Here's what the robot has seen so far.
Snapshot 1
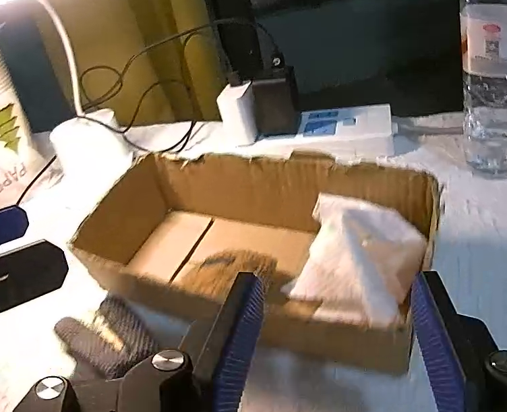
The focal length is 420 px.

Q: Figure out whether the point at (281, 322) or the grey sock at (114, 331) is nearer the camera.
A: the point at (281, 322)
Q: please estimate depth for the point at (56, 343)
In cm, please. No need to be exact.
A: 31 centimetres
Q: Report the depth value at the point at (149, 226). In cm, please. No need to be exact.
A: 39 centimetres
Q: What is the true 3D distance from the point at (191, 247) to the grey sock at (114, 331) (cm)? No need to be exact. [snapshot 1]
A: 11 centimetres
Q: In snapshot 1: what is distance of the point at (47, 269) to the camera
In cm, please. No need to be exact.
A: 14 centimetres
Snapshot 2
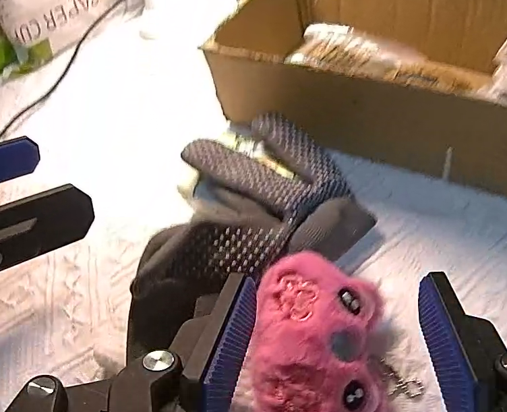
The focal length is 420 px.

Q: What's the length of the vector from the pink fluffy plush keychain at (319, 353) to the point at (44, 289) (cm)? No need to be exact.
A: 17 centimetres
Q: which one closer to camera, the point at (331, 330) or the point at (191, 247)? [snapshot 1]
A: the point at (331, 330)
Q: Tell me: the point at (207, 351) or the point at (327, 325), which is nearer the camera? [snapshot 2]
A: the point at (207, 351)
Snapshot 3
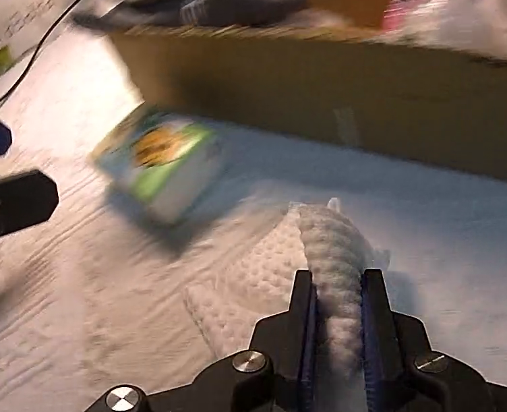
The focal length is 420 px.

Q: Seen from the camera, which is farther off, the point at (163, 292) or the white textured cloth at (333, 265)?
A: the point at (163, 292)
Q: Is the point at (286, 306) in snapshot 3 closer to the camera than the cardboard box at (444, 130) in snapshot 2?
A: yes
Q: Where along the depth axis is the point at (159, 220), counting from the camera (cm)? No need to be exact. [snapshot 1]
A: 40 centimetres
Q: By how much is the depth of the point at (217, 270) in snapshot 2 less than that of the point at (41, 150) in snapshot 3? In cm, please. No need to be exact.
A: 11 centimetres
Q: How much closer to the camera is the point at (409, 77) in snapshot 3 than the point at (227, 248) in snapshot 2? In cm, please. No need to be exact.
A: 3 centimetres
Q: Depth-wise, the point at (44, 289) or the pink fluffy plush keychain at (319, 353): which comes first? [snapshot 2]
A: the pink fluffy plush keychain at (319, 353)
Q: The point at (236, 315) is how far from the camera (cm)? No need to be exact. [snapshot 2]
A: 11 centimetres
